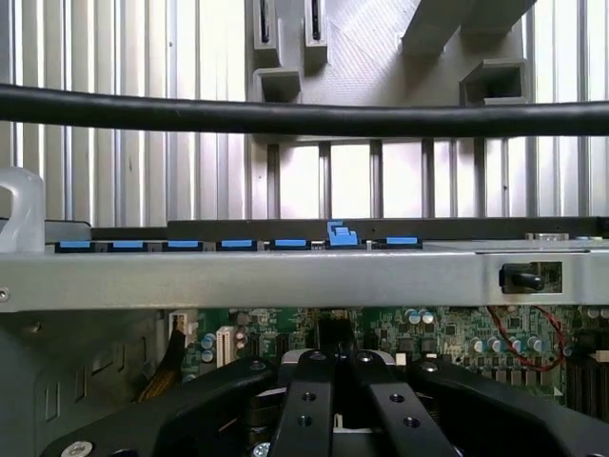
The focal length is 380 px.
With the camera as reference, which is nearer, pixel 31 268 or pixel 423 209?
pixel 31 268

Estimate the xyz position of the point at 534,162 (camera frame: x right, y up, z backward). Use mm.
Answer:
(178, 54, -287)

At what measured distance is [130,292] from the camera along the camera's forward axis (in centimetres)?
11.6

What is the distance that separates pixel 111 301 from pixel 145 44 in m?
0.248

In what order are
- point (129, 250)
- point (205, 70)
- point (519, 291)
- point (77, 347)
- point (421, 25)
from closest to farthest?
point (519, 291) → point (129, 250) → point (77, 347) → point (421, 25) → point (205, 70)

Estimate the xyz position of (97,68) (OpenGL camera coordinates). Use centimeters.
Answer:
(-16.0, 12.8, -28.8)

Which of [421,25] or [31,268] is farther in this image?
[421,25]

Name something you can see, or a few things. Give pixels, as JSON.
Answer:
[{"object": "black cable", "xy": [305, 113]}]

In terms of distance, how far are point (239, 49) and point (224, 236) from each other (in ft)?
0.475

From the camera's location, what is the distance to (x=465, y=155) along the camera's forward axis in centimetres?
28.7

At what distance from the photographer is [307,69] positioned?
0.920 feet

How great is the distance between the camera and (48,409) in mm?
147

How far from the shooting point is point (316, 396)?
0.294 feet

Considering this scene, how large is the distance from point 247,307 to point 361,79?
22.3 centimetres

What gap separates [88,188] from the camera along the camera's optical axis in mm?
287

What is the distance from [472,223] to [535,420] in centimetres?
20.6

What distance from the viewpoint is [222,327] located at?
26.5cm

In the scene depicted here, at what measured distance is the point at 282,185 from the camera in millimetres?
287
